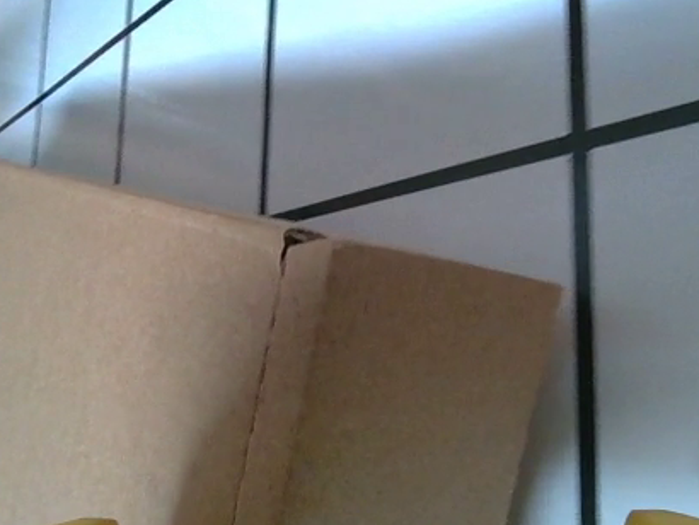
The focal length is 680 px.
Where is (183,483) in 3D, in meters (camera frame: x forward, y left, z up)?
(0.099, 0.025, -0.033)

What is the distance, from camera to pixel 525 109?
5.52 inches

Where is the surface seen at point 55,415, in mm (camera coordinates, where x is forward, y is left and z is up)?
(145, 64, -33)

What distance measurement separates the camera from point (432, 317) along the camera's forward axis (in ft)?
0.294

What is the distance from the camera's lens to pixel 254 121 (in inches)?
8.31

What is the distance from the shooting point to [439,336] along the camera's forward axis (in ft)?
0.298

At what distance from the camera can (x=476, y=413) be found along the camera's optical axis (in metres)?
0.099

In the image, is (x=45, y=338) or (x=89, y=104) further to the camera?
(x=89, y=104)

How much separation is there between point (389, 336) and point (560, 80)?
7.6cm

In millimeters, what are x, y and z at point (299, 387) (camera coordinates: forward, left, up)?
(81, 6, -15)

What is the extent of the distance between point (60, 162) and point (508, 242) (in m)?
0.257

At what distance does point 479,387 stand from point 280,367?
31 millimetres

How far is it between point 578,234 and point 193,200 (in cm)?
14.2

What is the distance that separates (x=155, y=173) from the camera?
9.97 inches

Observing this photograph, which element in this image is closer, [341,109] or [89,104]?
[341,109]

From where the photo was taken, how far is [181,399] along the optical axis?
104mm

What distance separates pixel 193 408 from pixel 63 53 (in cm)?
29.7

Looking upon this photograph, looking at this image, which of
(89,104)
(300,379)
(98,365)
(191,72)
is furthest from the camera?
(89,104)

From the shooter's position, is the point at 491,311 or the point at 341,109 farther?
the point at 341,109

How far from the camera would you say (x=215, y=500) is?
0.092 metres

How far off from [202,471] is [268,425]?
0.061 ft

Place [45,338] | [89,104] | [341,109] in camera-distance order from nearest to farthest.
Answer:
[45,338]
[341,109]
[89,104]

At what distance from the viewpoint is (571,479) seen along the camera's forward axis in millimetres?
120
